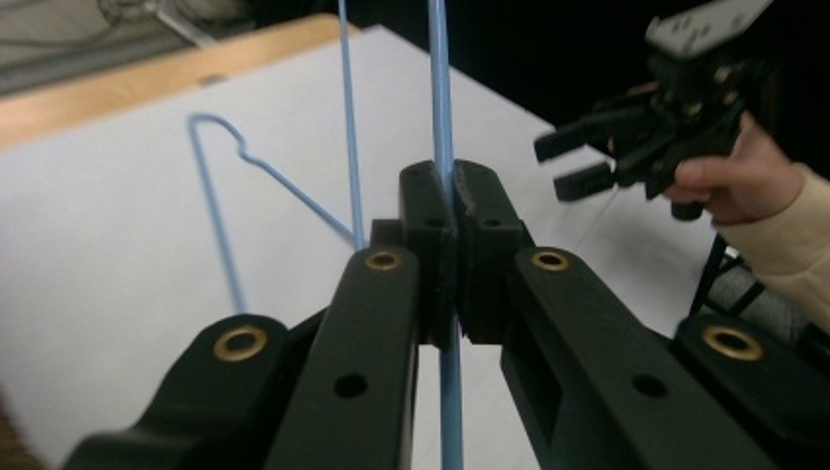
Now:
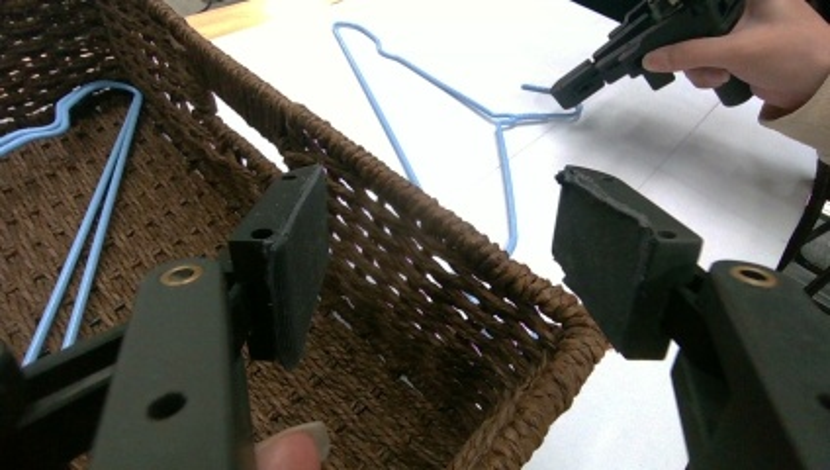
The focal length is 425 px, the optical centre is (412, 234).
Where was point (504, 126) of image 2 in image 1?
hidden
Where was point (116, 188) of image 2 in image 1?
out of view
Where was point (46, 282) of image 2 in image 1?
out of view
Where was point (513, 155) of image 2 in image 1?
hidden
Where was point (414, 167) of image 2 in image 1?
hidden
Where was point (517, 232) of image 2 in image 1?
hidden
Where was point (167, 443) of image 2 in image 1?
on the gripper
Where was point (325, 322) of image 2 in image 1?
out of view
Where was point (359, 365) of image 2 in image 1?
out of view
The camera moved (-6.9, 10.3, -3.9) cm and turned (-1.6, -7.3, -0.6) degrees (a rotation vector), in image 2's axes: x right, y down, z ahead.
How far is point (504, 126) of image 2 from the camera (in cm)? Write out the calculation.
Same point in image 1: hidden, so can't triangulate
Depth by eye ≈ 37.6 cm
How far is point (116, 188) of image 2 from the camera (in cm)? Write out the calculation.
Same point in image 1: out of view, so can't triangulate
Depth by eye ≈ 26.8 cm
